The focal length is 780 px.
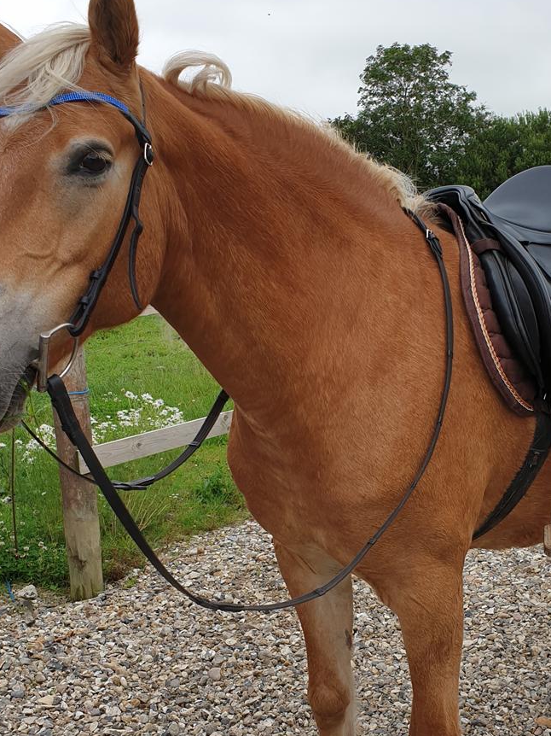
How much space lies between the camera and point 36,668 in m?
3.93

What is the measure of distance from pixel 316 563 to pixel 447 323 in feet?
2.74

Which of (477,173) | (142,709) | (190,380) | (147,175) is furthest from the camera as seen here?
(477,173)

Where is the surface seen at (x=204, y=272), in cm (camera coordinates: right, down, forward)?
(-17, -24, 199)

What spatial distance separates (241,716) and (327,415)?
2.11m

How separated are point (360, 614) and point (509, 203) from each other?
251 cm

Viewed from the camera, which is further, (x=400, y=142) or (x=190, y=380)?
(x=400, y=142)

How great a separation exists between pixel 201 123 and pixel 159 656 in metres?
3.00

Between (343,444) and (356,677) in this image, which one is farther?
(356,677)

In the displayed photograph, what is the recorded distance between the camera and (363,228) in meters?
2.20

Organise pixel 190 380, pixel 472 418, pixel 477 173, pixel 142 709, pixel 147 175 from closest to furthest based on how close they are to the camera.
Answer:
pixel 147 175 < pixel 472 418 < pixel 142 709 < pixel 190 380 < pixel 477 173

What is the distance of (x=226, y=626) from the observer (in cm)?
435

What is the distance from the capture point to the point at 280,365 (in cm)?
203

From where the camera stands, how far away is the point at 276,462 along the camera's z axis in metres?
2.18

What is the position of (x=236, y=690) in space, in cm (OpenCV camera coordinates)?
(-19, 157, 372)

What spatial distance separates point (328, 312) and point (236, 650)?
8.67 ft

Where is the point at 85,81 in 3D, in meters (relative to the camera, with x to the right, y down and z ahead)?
(-0.40, -0.61, 1.76)

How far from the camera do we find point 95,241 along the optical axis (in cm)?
172

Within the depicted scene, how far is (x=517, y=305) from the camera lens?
235cm

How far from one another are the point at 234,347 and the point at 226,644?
2.63 metres

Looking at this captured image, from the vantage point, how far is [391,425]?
2039 mm

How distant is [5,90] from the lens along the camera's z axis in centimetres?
174

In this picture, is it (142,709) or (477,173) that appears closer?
(142,709)
